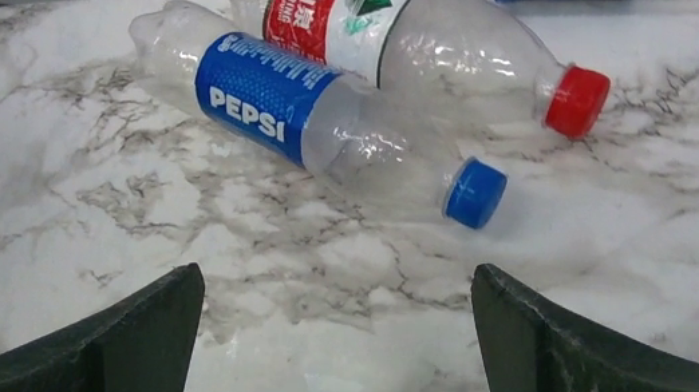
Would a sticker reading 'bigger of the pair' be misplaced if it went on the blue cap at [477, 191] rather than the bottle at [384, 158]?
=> Yes
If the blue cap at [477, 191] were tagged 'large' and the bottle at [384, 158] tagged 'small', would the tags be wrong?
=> Yes
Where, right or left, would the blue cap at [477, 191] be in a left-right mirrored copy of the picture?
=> Left
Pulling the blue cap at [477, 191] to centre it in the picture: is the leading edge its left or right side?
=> Left
